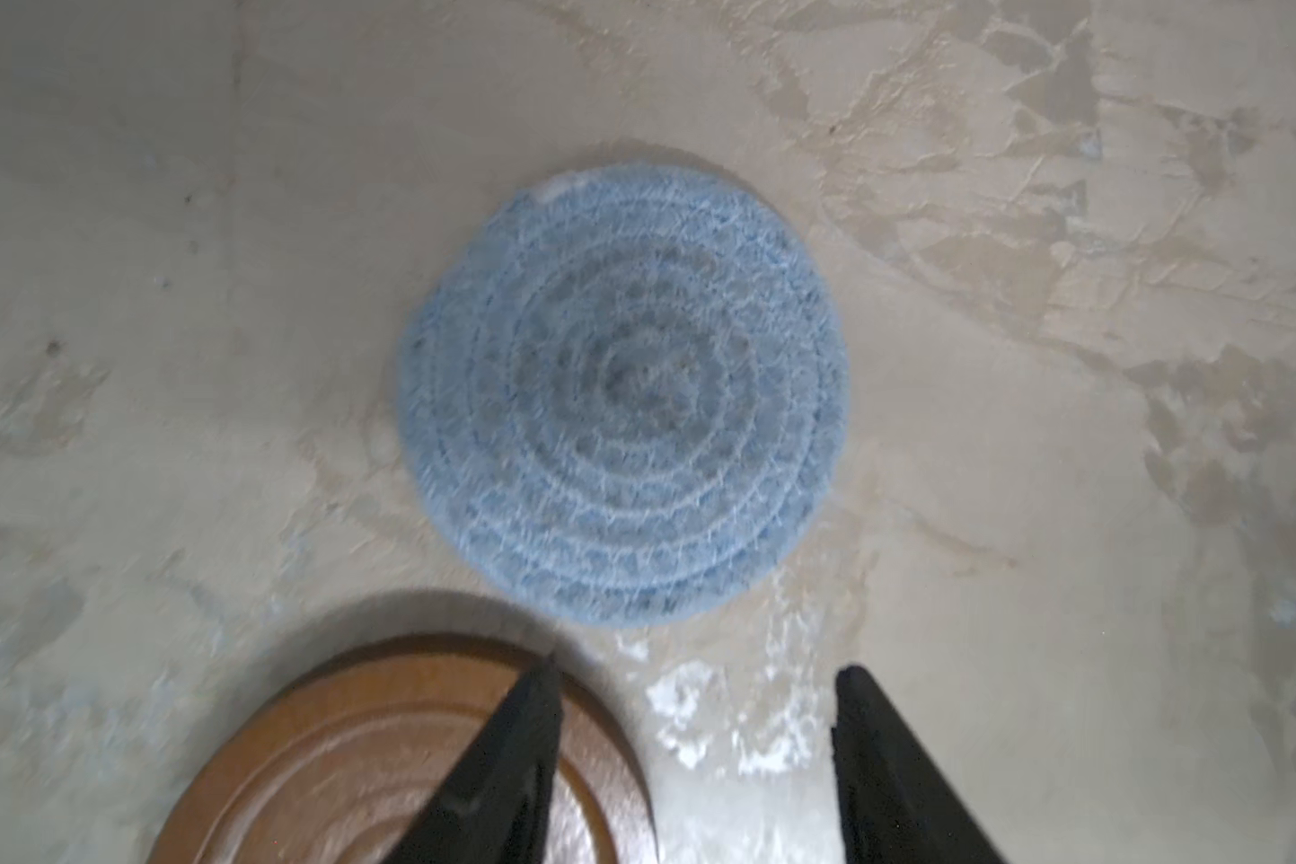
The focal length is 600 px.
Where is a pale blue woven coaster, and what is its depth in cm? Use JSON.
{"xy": [625, 386], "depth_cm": 15.1}
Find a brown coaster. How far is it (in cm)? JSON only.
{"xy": [302, 801], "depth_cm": 13.0}
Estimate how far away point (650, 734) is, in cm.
15.1
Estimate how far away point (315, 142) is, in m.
0.141
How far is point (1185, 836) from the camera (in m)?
0.175
